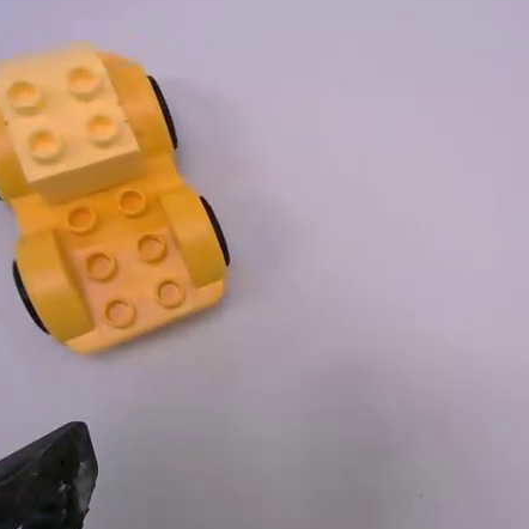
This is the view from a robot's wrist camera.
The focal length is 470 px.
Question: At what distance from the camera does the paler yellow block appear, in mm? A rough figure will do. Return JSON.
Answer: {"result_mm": 135}

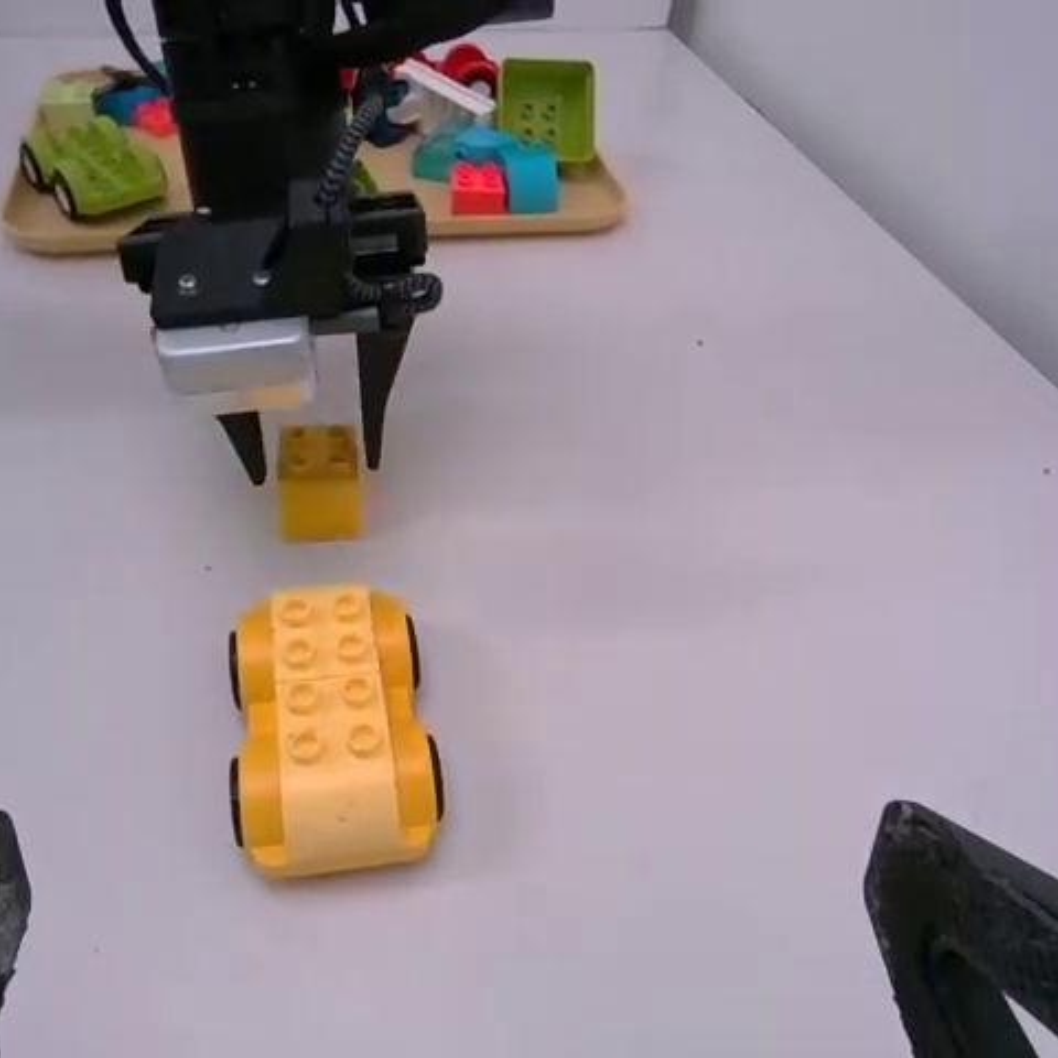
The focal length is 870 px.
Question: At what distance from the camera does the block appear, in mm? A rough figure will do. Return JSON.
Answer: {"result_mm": 339}

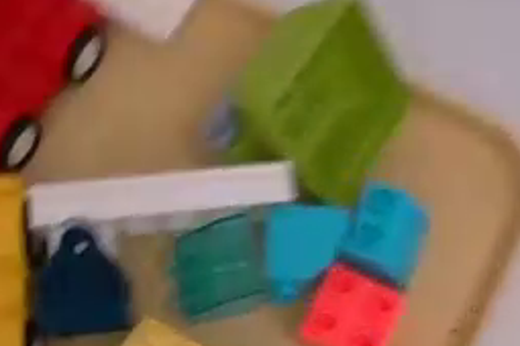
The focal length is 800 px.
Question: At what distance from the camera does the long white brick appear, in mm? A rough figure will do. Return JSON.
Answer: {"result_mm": 300}

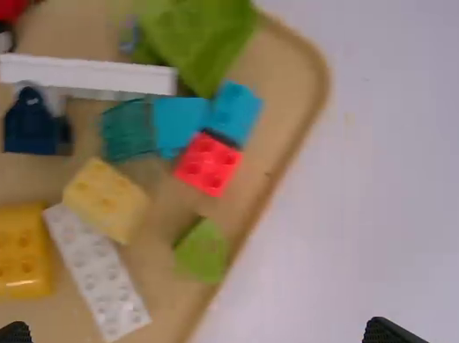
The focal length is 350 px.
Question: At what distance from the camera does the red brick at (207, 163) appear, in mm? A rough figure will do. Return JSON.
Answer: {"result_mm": 213}

